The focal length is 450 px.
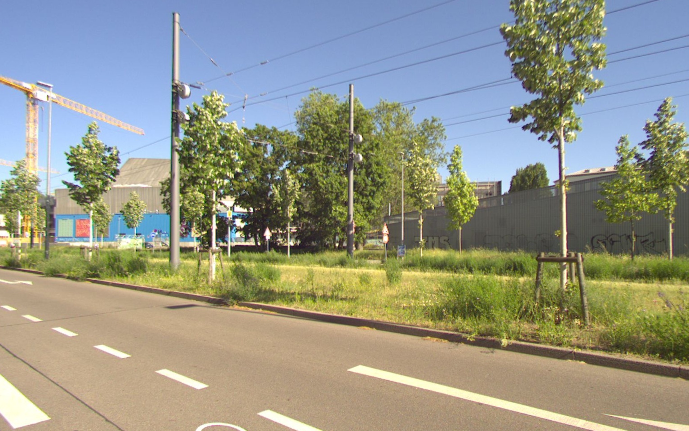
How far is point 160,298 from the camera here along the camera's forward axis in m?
11.5

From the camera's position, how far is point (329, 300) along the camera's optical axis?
9.44m

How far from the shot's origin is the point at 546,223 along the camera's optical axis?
36.8 m

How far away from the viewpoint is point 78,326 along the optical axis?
7.93 m

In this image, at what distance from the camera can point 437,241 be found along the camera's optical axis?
44.7 m

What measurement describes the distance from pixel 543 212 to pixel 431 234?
1156 cm

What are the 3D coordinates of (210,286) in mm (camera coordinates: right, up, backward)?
(-3705, -1937, -12563)

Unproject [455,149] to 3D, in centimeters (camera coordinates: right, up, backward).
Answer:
(897, 517, -3601)

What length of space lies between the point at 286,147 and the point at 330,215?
28.3ft

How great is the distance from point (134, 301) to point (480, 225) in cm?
3513

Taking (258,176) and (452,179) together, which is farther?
(258,176)

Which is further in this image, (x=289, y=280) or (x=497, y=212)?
(x=497, y=212)

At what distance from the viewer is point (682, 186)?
15.0 meters

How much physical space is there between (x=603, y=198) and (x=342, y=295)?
3037 cm

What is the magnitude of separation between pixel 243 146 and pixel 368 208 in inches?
1342

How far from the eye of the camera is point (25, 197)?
91.6 feet

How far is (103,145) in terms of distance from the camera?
20862 mm

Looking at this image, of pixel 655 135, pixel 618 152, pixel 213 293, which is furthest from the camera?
pixel 618 152

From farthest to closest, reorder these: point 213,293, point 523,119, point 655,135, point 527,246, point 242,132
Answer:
point 527,246
point 655,135
point 242,132
point 213,293
point 523,119

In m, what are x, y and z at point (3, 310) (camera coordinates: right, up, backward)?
(-7.26, -1.99, -9.86)

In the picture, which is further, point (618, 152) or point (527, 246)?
point (527, 246)

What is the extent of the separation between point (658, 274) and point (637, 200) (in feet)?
52.8

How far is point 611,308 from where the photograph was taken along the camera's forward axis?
658 cm
